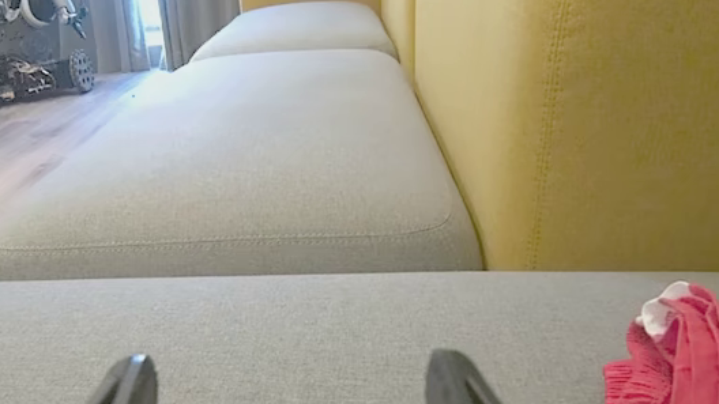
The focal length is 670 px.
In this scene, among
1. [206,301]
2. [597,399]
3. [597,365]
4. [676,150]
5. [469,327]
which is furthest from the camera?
[676,150]

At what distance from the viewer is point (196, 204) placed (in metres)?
0.73

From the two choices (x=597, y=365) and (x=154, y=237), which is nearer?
(x=597, y=365)

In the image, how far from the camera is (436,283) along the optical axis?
1.603 feet

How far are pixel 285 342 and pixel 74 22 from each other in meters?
3.40

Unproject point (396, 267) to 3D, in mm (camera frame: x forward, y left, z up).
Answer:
(697, -38, -68)

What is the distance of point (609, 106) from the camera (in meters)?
0.60

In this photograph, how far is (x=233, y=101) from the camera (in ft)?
3.73

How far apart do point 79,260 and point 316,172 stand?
283mm

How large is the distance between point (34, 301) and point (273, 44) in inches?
58.34

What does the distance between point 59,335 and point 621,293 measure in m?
0.38

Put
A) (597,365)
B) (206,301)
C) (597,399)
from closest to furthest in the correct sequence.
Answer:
(597,399) < (597,365) < (206,301)

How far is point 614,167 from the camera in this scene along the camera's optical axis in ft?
2.03

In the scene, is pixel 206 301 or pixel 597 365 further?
pixel 206 301

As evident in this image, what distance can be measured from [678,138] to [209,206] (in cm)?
44.6

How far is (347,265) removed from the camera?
69.0 centimetres

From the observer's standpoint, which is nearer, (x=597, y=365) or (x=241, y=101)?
(x=597, y=365)

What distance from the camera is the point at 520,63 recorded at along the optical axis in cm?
63.5

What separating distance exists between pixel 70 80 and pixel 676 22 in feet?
10.63

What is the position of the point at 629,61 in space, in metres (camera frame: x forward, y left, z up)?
(0.587, -0.213, 0.108)

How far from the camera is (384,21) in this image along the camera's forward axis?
2.39 metres

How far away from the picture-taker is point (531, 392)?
0.35 m

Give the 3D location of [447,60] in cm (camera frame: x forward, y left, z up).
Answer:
(103.9, -12.3, 19.9)
